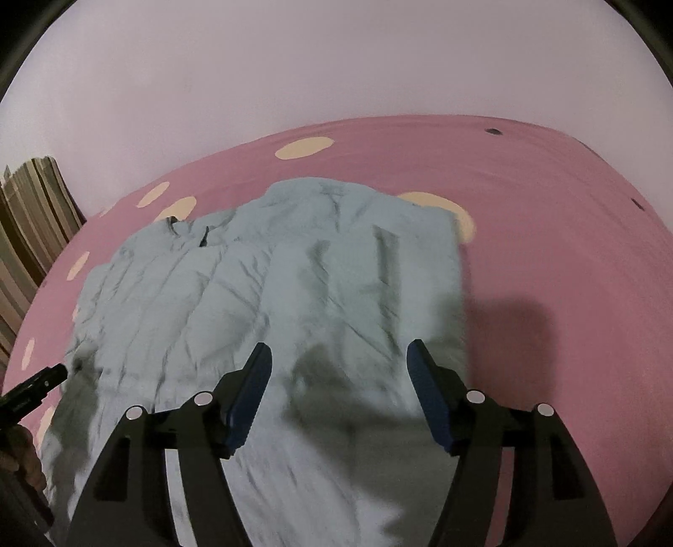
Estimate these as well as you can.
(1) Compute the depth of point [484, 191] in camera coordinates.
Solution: about 26.7 cm
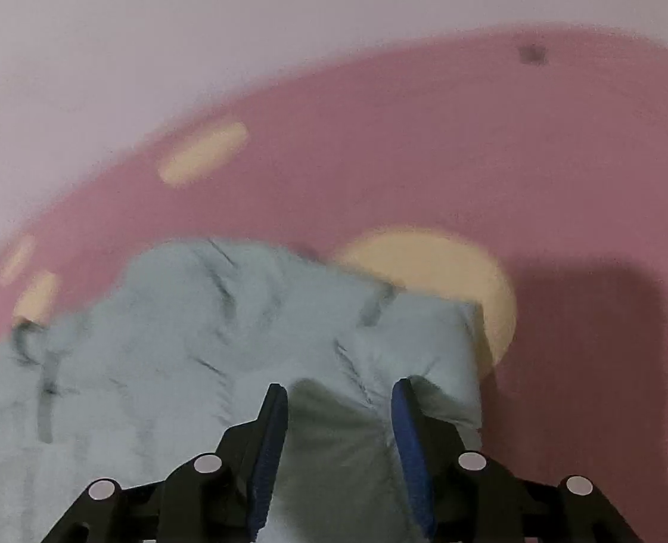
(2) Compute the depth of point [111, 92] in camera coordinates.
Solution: about 42.9 cm
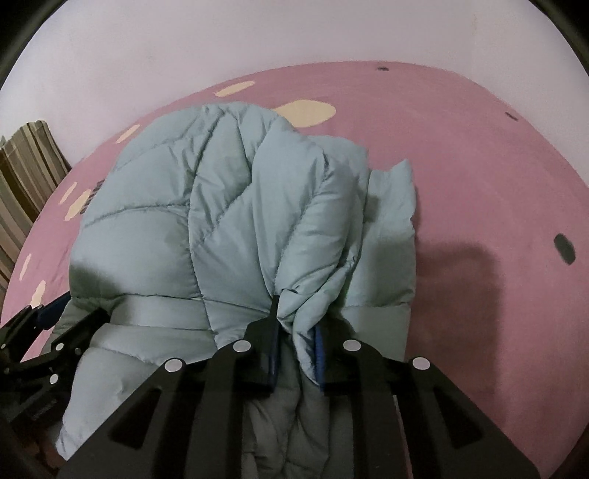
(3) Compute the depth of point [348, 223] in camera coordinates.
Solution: about 10.8 cm
